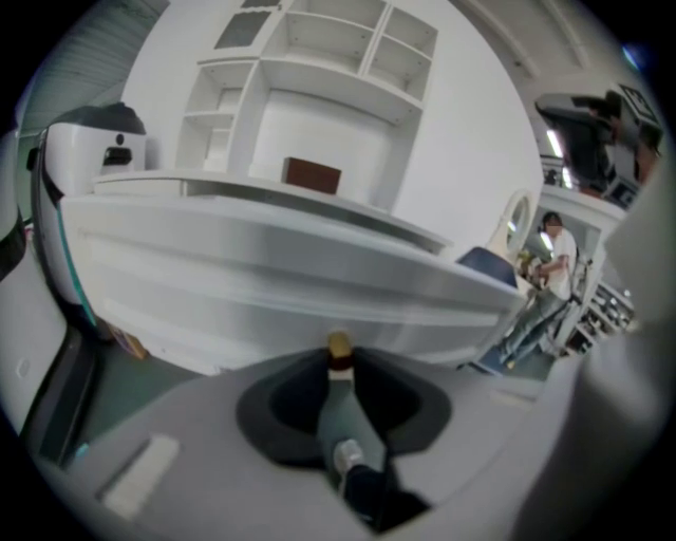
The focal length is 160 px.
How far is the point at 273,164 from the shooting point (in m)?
0.657

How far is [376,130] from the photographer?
0.644m

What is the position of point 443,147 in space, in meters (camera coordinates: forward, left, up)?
(0.682, -0.601, 0.719)

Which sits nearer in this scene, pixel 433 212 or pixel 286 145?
pixel 286 145

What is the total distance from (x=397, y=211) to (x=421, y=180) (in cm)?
27.1

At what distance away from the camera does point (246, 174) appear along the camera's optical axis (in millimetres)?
628

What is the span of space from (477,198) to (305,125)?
1.203 m

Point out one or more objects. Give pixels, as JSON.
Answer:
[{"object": "person", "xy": [550, 264]}]

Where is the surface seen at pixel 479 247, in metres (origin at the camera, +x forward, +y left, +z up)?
(0.728, -0.794, 0.135)

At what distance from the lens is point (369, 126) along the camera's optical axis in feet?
2.070

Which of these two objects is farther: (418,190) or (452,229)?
(452,229)

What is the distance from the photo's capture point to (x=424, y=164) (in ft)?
2.389

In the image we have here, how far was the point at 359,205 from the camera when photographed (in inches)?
10.45

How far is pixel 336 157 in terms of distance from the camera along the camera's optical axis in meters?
0.691

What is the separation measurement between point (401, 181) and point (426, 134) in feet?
1.449

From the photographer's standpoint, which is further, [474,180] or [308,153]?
[474,180]

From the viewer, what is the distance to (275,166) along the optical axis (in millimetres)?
661

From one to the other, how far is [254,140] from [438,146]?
97.5 cm
